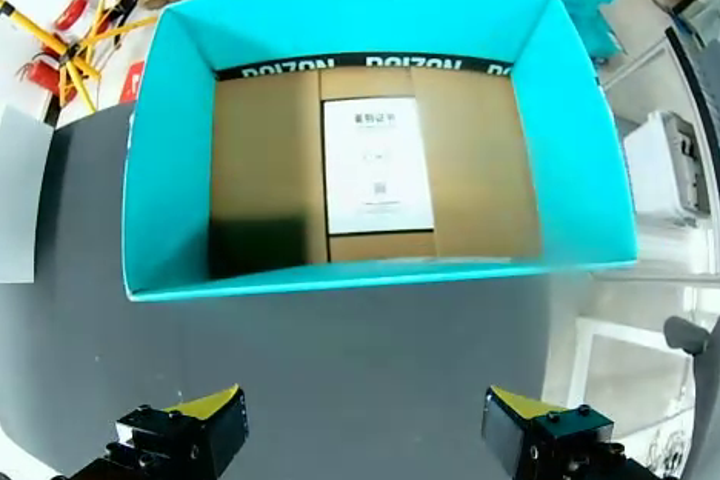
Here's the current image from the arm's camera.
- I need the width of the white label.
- That'd be about 0.112 m.
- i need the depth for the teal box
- It's about 0.197 m away.
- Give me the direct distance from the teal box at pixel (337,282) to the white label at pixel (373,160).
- 0.204 m or so.
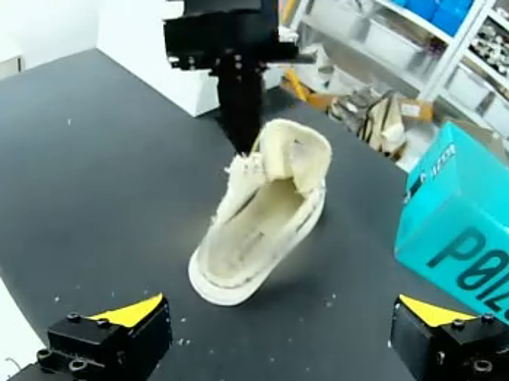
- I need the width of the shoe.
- That'd be about 0.104 m.
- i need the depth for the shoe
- It's about 0.368 m away.
